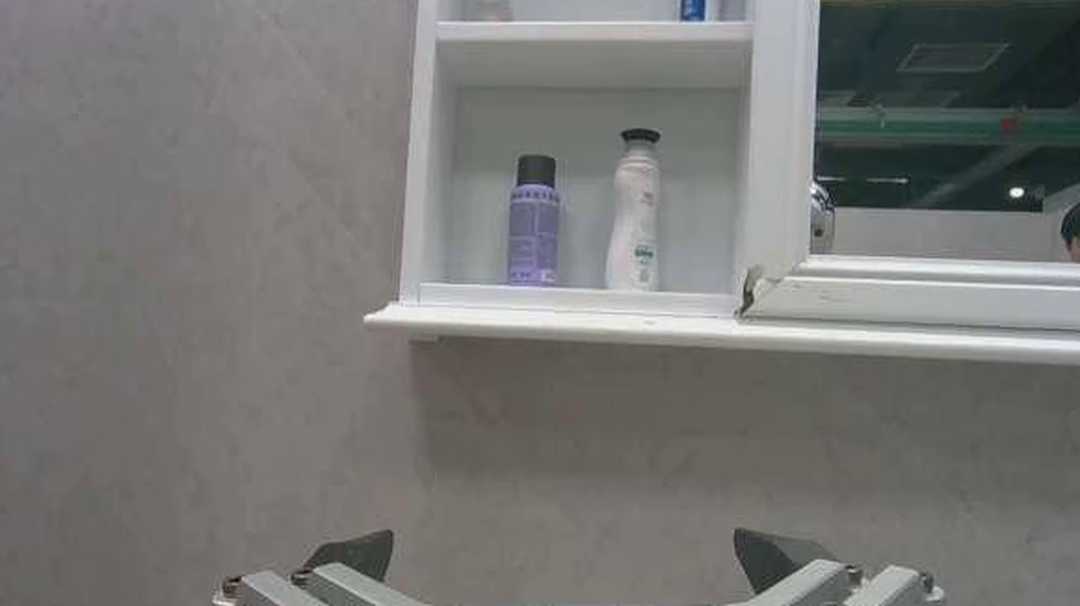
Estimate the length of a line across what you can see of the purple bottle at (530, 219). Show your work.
True span ~ 4.2 cm
Opposite edges: (509, 219), (557, 221)
Apparent span = sqrt((557 - 509)**2 + (221 - 219)**2) = 48 px
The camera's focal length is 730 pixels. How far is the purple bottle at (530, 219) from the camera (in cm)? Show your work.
Distance from the camera = focal length * true span / apparent span = 730 * 4.2 / 48 = 63.9 cm
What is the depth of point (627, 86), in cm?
67.5
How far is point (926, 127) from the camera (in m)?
0.57
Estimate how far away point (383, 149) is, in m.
0.71
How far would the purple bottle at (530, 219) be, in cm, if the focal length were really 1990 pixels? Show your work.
Distance from the camera = focal length * true span / apparent span = 1990 * 4.2 / 48 = 174.1 cm
